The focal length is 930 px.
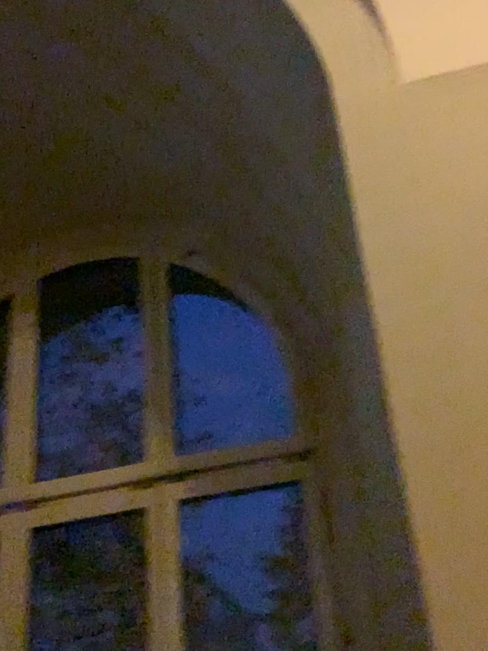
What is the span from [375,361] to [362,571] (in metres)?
1.29

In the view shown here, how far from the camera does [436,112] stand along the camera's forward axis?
1928 mm

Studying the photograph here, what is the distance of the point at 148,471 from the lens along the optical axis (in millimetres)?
3239

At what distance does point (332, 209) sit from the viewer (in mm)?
2301

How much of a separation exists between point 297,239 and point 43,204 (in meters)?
1.24

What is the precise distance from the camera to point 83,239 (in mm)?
3754

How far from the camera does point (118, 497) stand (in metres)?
3.25

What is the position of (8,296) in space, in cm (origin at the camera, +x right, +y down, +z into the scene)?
(-94, -12, 376)

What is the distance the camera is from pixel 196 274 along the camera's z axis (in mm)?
3739

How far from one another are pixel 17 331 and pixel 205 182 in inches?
37.9

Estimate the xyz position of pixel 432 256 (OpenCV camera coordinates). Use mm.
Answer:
(365, -132, 1786)

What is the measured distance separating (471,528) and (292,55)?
49.0 inches

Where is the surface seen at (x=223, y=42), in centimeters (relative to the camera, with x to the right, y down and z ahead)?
(-6, -80, 260)

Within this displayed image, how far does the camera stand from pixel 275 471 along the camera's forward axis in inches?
124

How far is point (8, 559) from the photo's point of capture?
3.23 m

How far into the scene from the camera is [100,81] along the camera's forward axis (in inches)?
123
